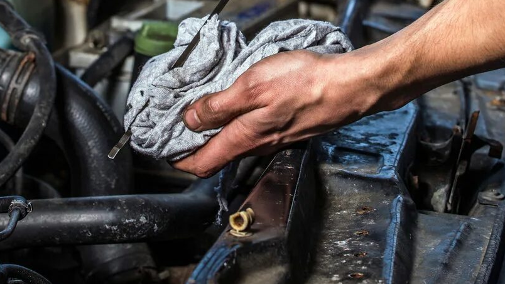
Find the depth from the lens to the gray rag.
about 100.2 centimeters
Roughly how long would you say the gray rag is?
about 15.5 centimeters
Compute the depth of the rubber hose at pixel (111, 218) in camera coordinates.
about 102.2 centimeters
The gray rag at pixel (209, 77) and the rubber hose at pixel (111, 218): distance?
about 12.5 centimeters
